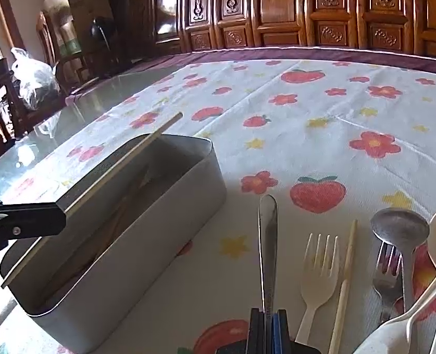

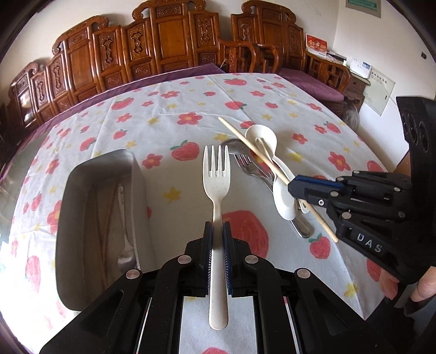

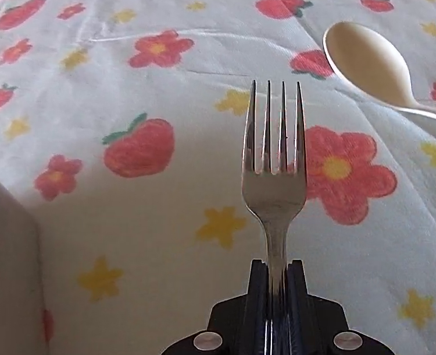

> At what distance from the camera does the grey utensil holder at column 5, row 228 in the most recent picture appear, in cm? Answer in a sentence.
The grey utensil holder at column 5, row 228 in the most recent picture has a depth from the camera of 16.2 cm.
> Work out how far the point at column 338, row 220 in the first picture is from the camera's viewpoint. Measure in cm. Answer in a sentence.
The range from the camera to the point at column 338, row 220 in the first picture is 24.2 cm.
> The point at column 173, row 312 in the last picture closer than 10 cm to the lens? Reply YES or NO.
NO
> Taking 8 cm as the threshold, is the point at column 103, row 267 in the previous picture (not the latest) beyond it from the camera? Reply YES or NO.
YES
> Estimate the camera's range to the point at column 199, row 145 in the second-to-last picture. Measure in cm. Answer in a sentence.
Looking through the camera, the point at column 199, row 145 in the second-to-last picture is about 29.2 cm away.
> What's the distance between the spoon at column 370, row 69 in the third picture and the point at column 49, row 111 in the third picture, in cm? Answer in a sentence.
Taking depth into account, the spoon at column 370, row 69 in the third picture and the point at column 49, row 111 in the third picture are 24.1 cm apart.
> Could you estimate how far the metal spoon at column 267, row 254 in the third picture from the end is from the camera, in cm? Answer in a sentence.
The depth of the metal spoon at column 267, row 254 in the third picture from the end is 14.6 cm.
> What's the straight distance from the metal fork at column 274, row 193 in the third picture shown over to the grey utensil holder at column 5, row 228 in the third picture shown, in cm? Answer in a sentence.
Between the metal fork at column 274, row 193 in the third picture shown and the grey utensil holder at column 5, row 228 in the third picture shown, the distance is 13.8 cm.
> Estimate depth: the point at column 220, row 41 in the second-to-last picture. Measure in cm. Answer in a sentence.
Looking through the camera, the point at column 220, row 41 in the second-to-last picture is about 85.6 cm away.
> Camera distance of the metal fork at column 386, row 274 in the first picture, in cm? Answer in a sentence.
The range from the camera to the metal fork at column 386, row 274 in the first picture is 18.6 cm.
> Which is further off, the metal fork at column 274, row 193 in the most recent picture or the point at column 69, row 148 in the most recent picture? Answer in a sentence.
Checking the metal fork at column 274, row 193 in the most recent picture against the point at column 69, row 148 in the most recent picture, the farther from the camera turns out to be the point at column 69, row 148 in the most recent picture.
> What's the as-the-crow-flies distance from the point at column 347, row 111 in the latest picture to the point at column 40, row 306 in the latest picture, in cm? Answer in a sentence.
Measured point to point, the point at column 347, row 111 in the latest picture and the point at column 40, row 306 in the latest picture are 22.9 cm apart.
